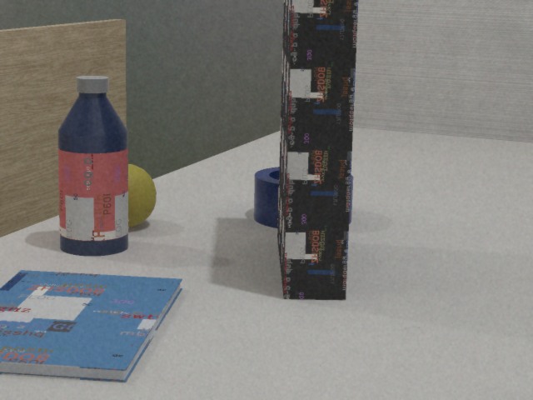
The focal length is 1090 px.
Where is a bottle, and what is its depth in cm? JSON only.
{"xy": [93, 173], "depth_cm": 100.4}
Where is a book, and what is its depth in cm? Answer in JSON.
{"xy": [80, 323], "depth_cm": 81.1}
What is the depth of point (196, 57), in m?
3.703
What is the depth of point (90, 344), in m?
0.769
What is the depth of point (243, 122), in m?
3.722
